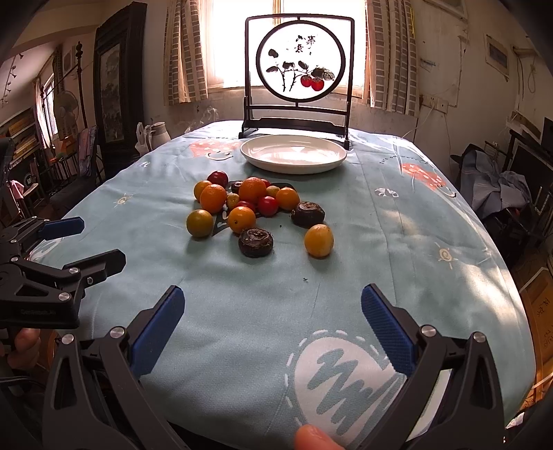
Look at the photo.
1. 600mm: is point (277, 116) farther than that from the camera? (yes/no)
yes
2. distance camera point (433, 225)
288mm
3. How far away does point (279, 136) sit from the point where this was shot?
585mm
